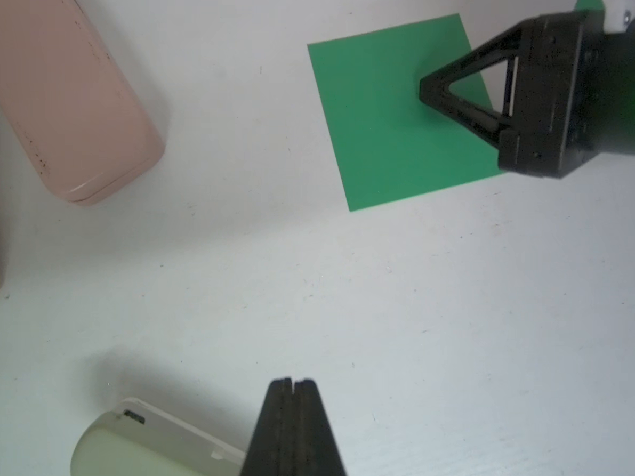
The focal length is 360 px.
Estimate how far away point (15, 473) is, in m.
0.201
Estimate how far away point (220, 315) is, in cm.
22.2
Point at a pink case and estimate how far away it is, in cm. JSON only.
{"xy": [77, 116], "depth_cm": 21.7}
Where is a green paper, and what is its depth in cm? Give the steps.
Location: (404, 152)
Endpoints: (384, 29), (425, 192)
Size in pixels = √((425 − 384)² + (192 − 29)²) = 168 px
Physical size ≈ 11.8 cm
Depth = focal length × physical size ÷ size in pixels = 360 × 11.8 ÷ 168 = 25.3 cm
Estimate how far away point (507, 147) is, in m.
0.189
